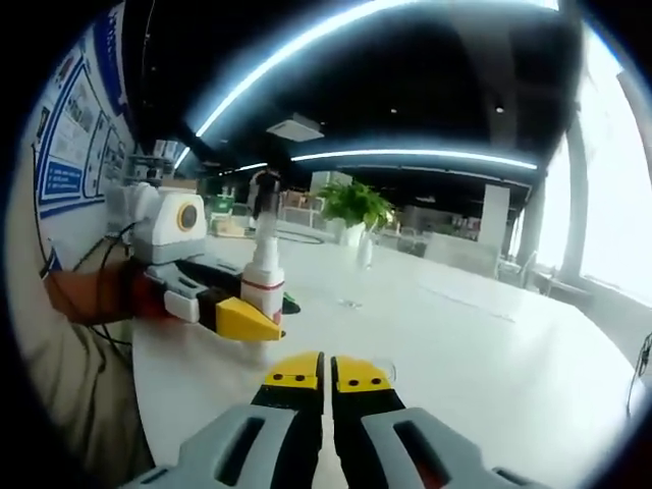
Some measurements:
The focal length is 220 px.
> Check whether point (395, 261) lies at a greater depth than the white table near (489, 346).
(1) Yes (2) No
(1) Yes
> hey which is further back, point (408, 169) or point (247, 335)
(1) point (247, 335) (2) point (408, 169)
(2) point (408, 169)
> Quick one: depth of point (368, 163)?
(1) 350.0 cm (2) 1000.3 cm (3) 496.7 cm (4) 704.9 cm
(3) 496.7 cm
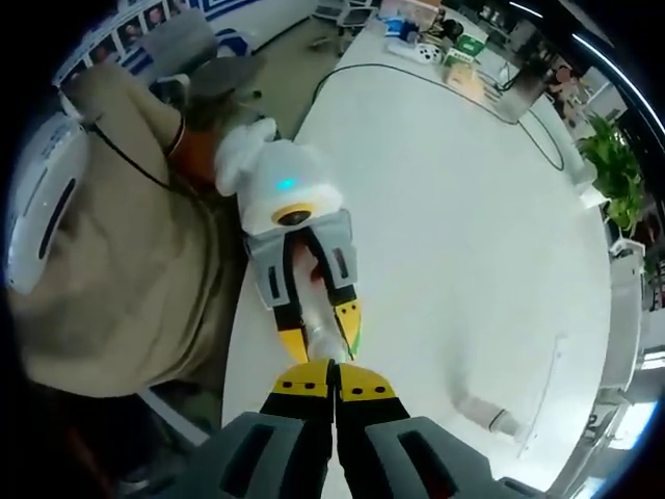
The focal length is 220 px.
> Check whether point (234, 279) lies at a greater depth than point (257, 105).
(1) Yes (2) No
(2) No
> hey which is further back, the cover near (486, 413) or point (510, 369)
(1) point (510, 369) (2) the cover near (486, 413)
(1) point (510, 369)
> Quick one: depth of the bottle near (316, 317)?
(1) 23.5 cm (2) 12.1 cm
(1) 23.5 cm
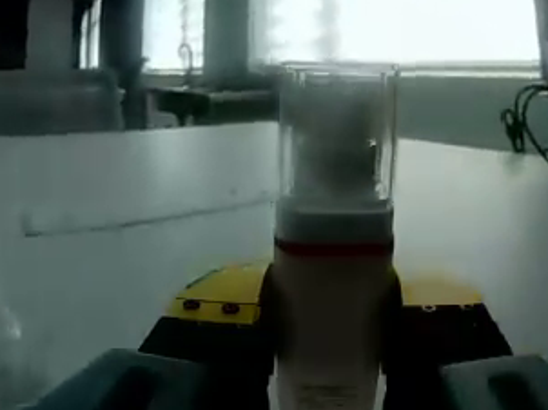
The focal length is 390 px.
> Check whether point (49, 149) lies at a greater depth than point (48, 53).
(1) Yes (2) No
(2) No
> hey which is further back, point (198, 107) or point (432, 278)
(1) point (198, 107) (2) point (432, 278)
(1) point (198, 107)
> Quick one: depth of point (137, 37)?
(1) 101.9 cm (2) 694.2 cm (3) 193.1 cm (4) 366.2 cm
(4) 366.2 cm
